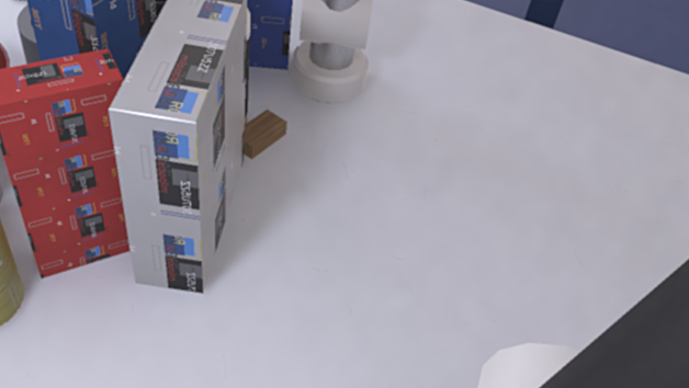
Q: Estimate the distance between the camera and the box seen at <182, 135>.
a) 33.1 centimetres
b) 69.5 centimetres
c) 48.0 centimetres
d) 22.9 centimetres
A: c
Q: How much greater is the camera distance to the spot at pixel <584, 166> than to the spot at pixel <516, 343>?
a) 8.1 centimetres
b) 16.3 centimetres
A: b
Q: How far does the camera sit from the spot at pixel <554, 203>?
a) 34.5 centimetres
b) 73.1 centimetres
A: b
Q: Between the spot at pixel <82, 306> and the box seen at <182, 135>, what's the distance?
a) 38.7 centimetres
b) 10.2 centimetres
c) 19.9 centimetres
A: c
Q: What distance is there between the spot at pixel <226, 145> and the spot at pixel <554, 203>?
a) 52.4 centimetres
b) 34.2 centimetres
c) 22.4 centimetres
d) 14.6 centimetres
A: b
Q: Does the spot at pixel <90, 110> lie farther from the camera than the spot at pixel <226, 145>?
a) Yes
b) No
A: b
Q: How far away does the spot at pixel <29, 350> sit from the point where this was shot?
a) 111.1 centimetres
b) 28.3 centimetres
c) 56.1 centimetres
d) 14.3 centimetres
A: c
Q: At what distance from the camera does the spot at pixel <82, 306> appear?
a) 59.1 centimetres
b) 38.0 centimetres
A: a
